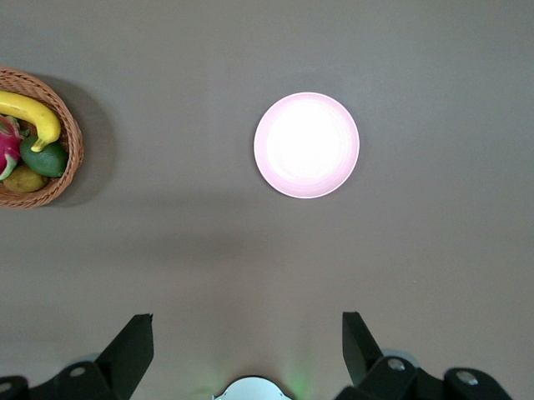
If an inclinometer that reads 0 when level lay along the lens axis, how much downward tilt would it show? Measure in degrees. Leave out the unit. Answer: 80
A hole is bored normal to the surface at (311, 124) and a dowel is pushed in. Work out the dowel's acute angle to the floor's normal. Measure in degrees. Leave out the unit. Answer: 0
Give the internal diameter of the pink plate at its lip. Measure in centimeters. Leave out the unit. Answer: 18
